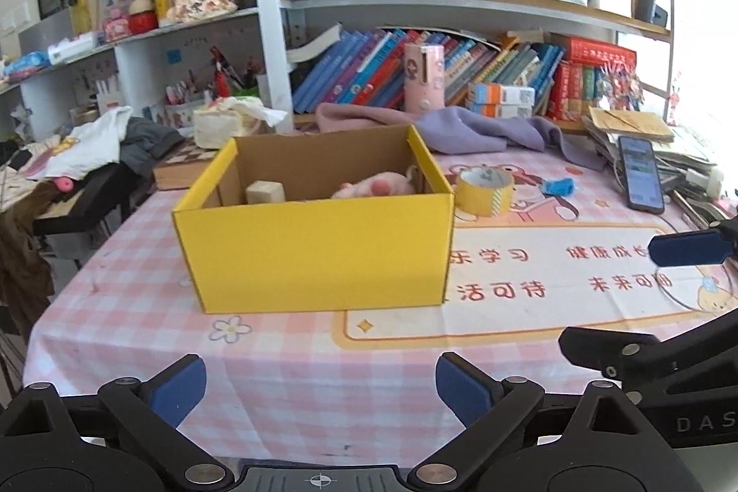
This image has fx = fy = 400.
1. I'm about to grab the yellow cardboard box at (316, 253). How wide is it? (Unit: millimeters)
238 millimeters
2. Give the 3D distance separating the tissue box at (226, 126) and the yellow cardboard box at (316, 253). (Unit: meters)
0.420 meters
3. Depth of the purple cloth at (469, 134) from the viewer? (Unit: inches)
26.9 inches
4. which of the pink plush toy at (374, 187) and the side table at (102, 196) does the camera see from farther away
the side table
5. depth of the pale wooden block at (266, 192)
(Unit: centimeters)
49.1 centimeters
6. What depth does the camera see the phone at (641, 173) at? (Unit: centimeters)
50.4 centimeters
